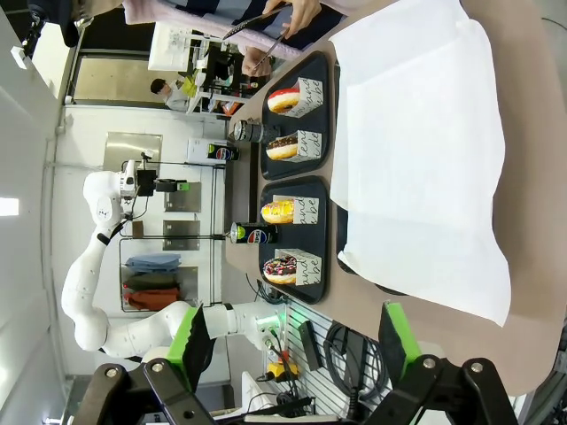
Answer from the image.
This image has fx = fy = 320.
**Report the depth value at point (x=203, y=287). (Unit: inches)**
158.0 inches

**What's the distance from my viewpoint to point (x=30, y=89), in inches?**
95.7 inches

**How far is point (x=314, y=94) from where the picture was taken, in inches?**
24.3 inches

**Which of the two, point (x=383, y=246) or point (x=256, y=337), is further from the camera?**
Point (x=256, y=337)

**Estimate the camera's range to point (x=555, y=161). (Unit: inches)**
9.4 inches

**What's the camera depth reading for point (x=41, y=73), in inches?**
112.9 inches

